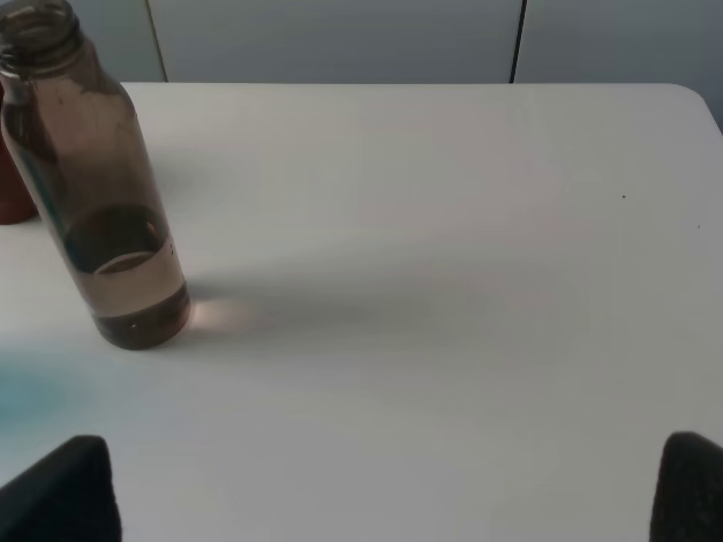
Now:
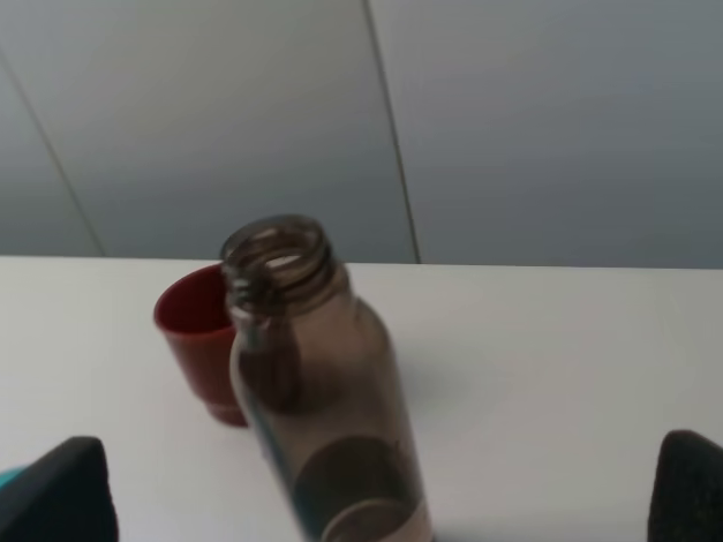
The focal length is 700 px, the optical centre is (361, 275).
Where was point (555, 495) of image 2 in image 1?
[275, 251]
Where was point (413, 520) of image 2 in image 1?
[161, 253]
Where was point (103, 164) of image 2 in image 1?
out of view
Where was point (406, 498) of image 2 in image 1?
[154, 234]
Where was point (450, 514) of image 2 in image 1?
[196, 272]
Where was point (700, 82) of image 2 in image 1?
out of view
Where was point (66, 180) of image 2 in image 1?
out of view
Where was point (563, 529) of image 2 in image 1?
[280, 272]
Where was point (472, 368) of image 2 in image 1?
[212, 170]
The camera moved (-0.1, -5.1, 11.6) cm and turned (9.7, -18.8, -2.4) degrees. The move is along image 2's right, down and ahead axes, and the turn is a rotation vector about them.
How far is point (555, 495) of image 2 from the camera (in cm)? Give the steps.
Same point in image 1: (275, 251)
Lens distortion: small
Without the rotation = (275, 251) rotated by (-9.7, 18.8, 2.4) degrees = (506, 373)
Disparity in y = 373 − 495 = -122 px
Pixels from centre = 373 − 275 = 98 px
Depth = (focal length × move down − pixels from centre × move ahead) / disparity = (700 × (-5.1) − 98 × 11.6) / (-122) = (-3570 − 1136.8) / (-122) = -4706.8 / (-122) = 38.6 cm
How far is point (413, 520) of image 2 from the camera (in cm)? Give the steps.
Same point in image 1: (161, 253)
Lens distortion: small
Without the rotation = (161, 253) rotated by (-9.7, 18.8, 2.4) degrees = (394, 368)
Disparity in y = 368 − 520 = -152 px
Pixels from centre = 368 − 275 = 93 px
Depth = (focal length × move down − pixels from centre × move ahead) / disparity = (700 × (-5.1) − 93 × 11.6) / (-152) = (-3570 − 1078.8) / (-152) = -4648.8 / (-152) = 30.6 cm
